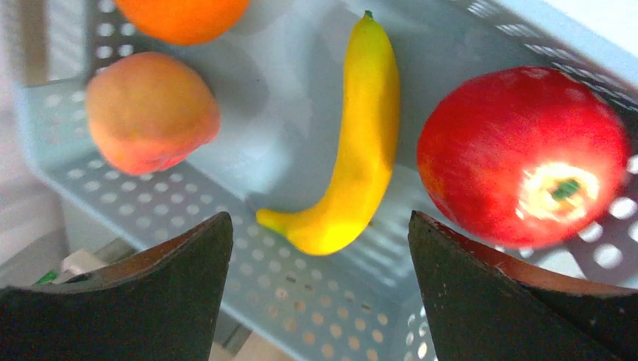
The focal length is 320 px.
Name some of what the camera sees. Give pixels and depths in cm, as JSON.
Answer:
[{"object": "blue basket", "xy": [287, 113], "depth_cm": 22.1}]

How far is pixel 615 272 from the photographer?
120 millimetres

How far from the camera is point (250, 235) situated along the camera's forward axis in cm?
25.0

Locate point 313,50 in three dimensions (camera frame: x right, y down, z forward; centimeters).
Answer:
(-0.5, -8.0, 19.7)

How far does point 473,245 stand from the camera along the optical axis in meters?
0.103

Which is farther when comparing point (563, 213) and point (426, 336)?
point (426, 336)

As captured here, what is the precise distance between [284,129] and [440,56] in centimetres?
10.9

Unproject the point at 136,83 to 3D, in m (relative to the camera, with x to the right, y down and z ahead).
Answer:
(-0.106, -0.057, 0.185)

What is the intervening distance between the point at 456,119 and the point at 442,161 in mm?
19

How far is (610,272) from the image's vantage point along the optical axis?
12.1 centimetres

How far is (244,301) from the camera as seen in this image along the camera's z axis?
0.211 m

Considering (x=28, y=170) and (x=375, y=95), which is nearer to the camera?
(x=375, y=95)

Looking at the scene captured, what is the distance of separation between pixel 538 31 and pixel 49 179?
0.903ft

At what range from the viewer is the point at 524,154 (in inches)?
4.63

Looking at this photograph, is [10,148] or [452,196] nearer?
[452,196]

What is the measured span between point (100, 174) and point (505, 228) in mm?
253

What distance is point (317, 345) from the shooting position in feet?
0.689

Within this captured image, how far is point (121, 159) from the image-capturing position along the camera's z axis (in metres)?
0.195
